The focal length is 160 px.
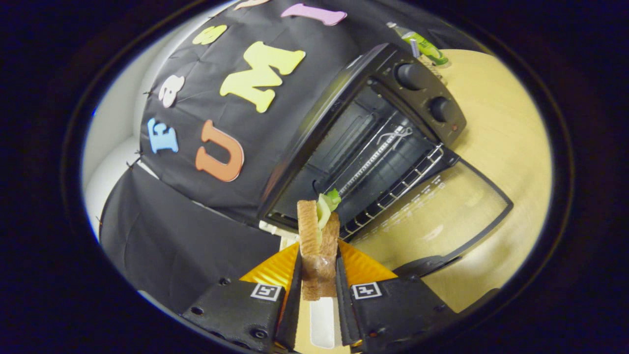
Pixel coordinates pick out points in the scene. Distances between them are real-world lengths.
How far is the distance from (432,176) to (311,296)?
21.5 cm

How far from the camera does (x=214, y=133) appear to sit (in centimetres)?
64.3

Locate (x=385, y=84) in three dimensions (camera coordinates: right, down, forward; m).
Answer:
(0.065, -0.110, 0.118)

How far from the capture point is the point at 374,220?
26.1 cm

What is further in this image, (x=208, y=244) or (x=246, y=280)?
(x=208, y=244)

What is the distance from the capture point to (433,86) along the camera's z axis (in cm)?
10.8

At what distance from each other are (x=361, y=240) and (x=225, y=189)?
807mm

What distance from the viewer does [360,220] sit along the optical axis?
0.247 m

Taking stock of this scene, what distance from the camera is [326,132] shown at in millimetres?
157

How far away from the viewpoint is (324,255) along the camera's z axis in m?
0.106

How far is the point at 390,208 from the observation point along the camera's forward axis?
24.4 cm

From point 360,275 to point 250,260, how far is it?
88.2 cm

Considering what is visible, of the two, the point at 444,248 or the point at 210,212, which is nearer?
the point at 444,248

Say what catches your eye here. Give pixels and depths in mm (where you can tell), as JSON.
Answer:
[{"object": "brown-crusted lettuce sandwich", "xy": [318, 241], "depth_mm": 113}, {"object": "open black metal toaster oven", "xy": [363, 137]}]

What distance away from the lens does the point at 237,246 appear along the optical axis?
2.470 ft

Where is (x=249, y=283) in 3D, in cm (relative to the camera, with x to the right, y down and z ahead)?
(-3.6, 6.0, 6.3)

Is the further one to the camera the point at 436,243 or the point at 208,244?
the point at 208,244

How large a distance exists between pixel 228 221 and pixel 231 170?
1.154 feet
